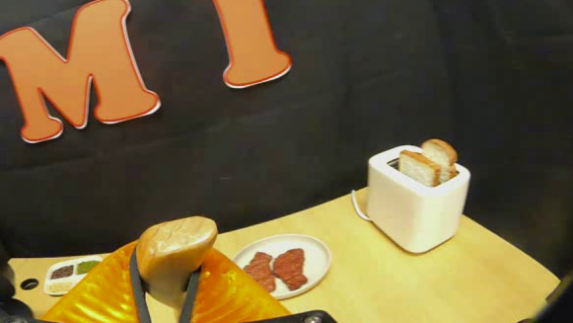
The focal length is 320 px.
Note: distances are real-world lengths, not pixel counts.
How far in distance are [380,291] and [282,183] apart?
1.322ft

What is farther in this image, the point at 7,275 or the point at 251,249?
the point at 251,249

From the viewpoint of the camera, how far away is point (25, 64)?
1.584 feet

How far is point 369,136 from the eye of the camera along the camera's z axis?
0.821 m

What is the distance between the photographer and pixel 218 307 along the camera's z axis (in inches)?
3.78

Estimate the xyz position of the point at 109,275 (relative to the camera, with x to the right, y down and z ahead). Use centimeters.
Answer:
(-6.1, 5.3, 10.0)

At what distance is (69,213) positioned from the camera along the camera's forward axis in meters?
0.664

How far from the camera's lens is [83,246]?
0.715m

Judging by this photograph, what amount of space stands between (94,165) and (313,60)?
58.8cm

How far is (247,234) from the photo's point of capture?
2.516 ft

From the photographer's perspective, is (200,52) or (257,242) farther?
(257,242)

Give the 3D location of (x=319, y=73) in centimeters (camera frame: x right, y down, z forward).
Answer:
(8.5, -22.4, 71.3)

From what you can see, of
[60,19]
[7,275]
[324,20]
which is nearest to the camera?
[7,275]

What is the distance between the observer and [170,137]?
26.02 inches

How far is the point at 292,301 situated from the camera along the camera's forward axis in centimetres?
52.6

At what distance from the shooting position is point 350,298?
0.506m

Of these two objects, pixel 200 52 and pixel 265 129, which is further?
pixel 265 129

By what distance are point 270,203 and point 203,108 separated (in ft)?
1.075

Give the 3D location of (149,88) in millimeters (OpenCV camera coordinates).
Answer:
(-290, -176, 604)

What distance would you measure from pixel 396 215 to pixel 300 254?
0.688ft

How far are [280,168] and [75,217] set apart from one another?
548 millimetres

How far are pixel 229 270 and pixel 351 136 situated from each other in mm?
716

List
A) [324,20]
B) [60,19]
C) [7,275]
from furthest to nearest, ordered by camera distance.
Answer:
[324,20]
[60,19]
[7,275]
